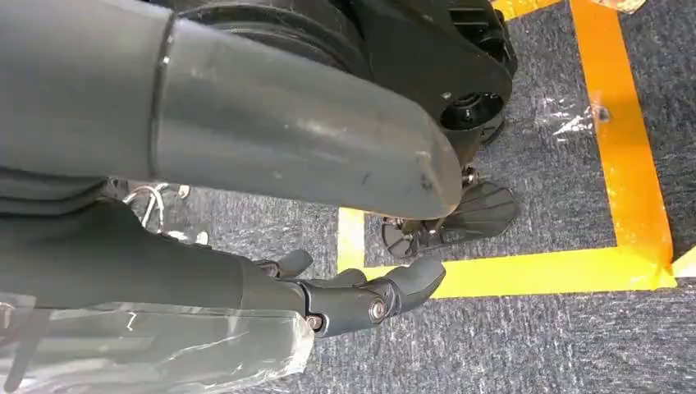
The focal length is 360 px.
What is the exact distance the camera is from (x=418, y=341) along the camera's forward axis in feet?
1.977

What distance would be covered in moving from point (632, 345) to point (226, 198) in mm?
904

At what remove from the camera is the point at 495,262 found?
579mm

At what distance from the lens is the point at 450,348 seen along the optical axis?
0.573 meters

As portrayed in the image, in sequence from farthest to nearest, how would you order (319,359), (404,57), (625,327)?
(319,359) → (625,327) → (404,57)

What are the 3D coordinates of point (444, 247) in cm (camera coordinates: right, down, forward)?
(17.0, 8.5, 62.9)

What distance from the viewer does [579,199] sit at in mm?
544

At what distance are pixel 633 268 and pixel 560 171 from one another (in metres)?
0.172

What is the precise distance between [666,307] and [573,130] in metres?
0.286

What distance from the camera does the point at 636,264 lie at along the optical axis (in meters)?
0.485

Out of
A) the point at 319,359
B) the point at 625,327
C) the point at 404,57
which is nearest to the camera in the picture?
the point at 404,57

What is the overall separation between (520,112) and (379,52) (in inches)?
20.64

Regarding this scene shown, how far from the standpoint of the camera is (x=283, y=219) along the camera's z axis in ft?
2.786

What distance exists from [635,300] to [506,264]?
16.7 cm

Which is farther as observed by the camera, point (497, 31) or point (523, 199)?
point (523, 199)

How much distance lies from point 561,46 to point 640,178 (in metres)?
0.277

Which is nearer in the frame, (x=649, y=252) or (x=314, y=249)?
(x=649, y=252)

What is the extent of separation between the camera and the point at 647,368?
45.1 cm

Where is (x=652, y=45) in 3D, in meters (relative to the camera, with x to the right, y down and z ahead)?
(0.484, -0.246, 0.561)

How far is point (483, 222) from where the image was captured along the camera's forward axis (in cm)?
59.5

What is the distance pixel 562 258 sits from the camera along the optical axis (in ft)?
1.747

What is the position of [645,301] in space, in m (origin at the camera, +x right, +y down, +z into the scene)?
(0.399, 0.137, 0.472)

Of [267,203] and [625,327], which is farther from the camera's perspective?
[267,203]
